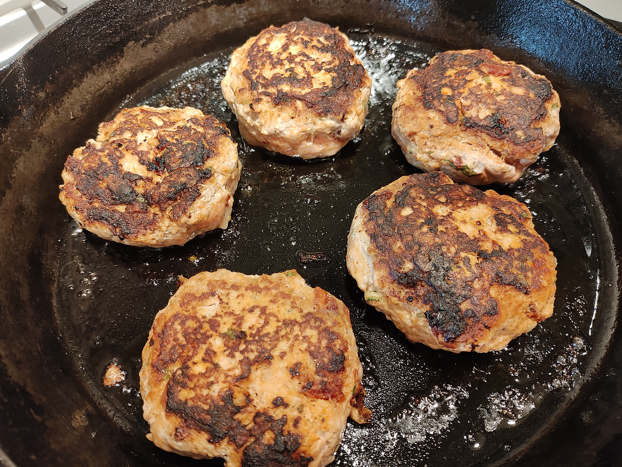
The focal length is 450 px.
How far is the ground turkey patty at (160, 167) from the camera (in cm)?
22.7
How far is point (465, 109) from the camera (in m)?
0.23
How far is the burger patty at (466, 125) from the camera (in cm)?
24.3
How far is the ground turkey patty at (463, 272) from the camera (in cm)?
19.3
